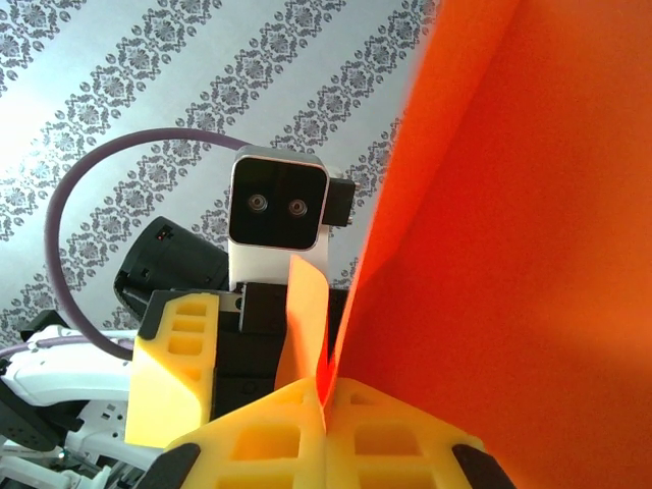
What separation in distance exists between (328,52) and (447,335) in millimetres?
659

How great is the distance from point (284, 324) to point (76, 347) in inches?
10.42

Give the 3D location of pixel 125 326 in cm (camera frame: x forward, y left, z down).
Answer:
(69.3, 34.9, 13.5)

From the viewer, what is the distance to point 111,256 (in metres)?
0.663

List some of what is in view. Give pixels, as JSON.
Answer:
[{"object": "paper", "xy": [509, 256]}]

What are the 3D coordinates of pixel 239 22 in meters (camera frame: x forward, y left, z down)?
(0.647, 0.140, -0.368)

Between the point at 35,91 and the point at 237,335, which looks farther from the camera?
the point at 35,91

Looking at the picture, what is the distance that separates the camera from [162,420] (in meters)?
0.120

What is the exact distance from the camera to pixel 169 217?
2.186 ft

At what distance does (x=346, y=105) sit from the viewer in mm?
714

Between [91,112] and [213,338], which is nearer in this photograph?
[213,338]

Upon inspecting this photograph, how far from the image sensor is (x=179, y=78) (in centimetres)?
64.8

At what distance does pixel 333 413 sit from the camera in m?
0.074

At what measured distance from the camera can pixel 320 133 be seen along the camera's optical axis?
0.715 m

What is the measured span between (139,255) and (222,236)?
1.499 ft

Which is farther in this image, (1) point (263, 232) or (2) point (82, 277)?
(2) point (82, 277)

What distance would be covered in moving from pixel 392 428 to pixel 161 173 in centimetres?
66.4

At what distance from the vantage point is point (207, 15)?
24.99 inches
